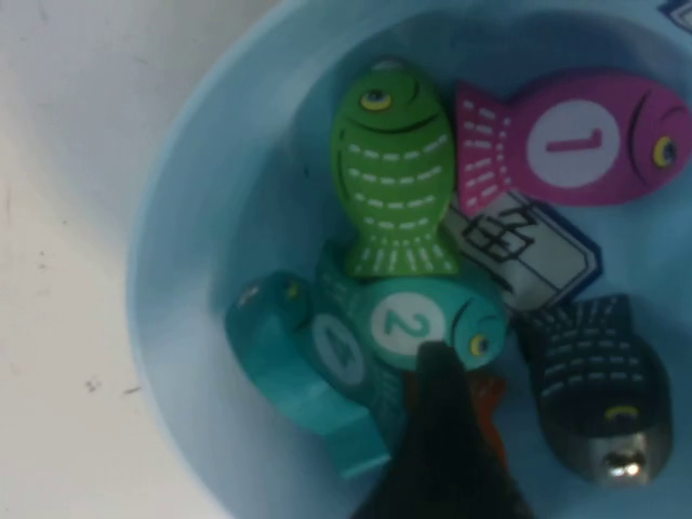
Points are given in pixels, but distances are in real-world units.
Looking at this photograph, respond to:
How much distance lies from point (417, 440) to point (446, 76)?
0.247 ft

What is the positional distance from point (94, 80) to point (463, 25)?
0.08 meters

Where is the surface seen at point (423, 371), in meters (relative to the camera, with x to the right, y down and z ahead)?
(0.014, 0.017, 0.106)

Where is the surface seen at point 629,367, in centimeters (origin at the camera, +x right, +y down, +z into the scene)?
(5.8, 2.0, 13.0)

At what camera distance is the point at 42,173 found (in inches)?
6.20

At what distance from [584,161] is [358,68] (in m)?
0.05

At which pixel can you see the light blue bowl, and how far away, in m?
(184, 216), 0.111 m

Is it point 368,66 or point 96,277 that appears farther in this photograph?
point 96,277

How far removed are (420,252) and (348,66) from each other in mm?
38

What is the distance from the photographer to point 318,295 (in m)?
0.14

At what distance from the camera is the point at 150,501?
0.653 ft

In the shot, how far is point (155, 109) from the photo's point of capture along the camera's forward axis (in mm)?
146

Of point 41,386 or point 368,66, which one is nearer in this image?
point 368,66

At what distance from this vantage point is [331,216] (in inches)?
5.53

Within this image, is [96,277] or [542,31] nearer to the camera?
[542,31]

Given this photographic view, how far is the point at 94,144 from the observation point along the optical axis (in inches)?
5.99

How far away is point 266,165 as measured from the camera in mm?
131

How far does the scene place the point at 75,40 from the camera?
0.14m
